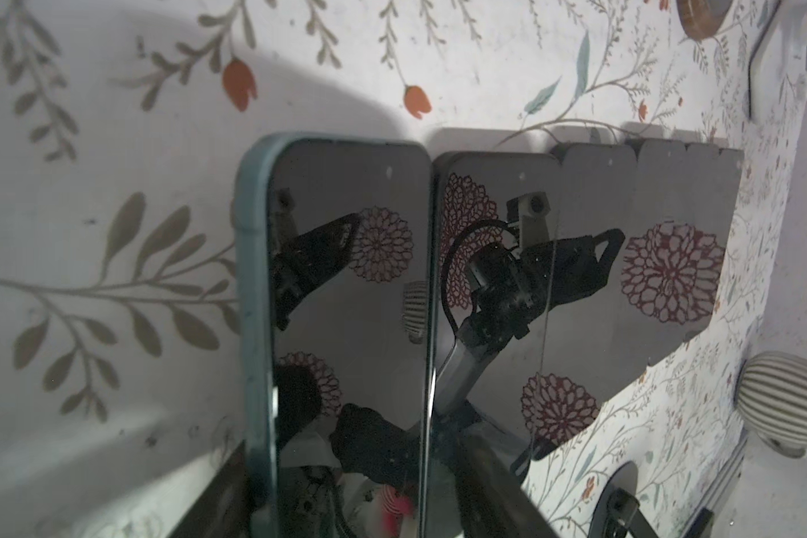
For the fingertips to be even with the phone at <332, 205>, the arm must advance 2.4 cm.
